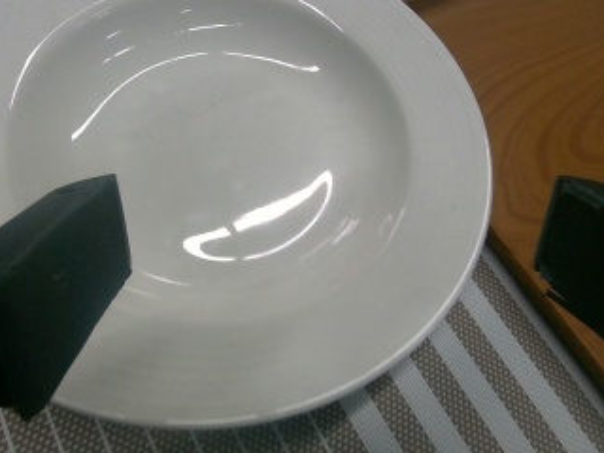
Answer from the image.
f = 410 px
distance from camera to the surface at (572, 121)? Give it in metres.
0.22
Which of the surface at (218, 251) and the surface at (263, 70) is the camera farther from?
surface at (263, 70)
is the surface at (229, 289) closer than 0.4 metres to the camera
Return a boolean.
True
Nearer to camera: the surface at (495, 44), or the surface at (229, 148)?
surface at (229, 148)
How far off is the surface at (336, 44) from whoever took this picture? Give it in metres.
0.20
